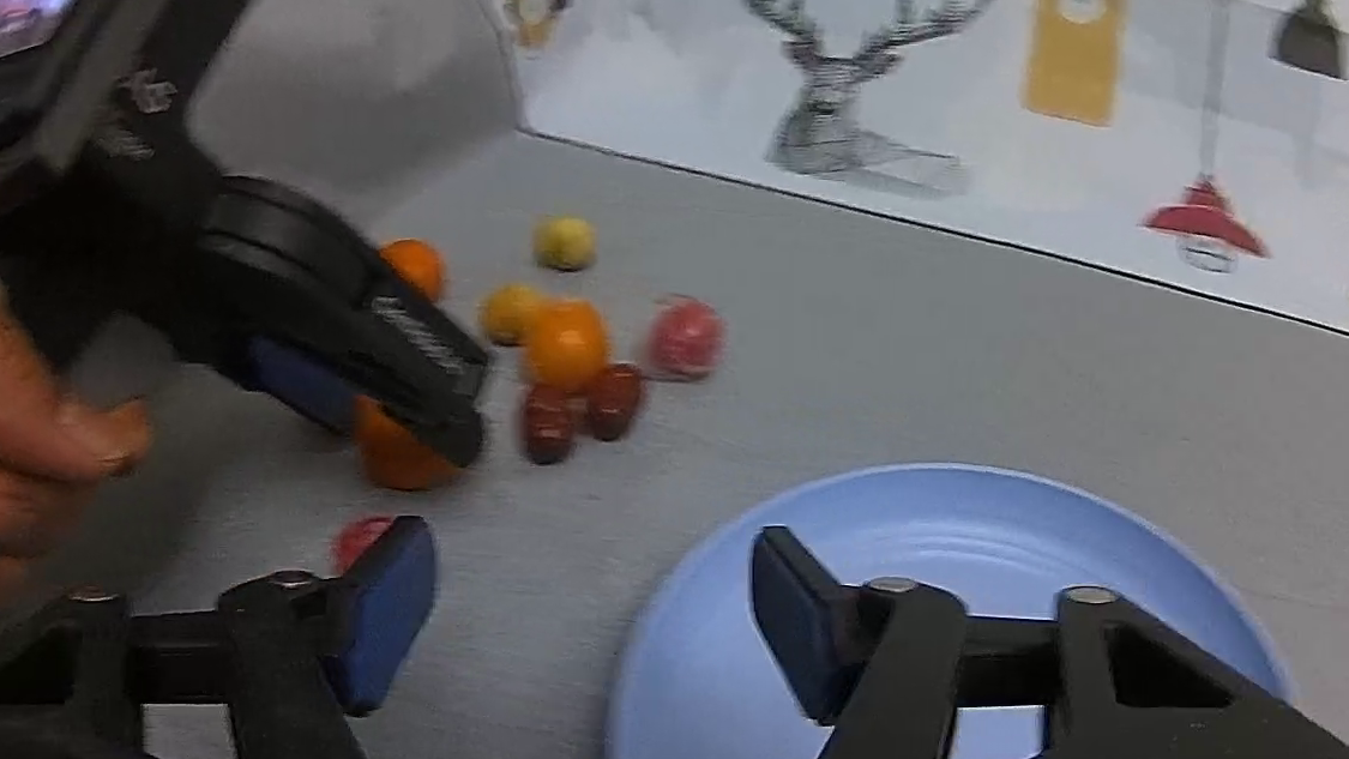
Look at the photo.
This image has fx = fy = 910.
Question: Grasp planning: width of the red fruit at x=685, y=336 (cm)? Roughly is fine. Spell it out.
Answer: three centimetres

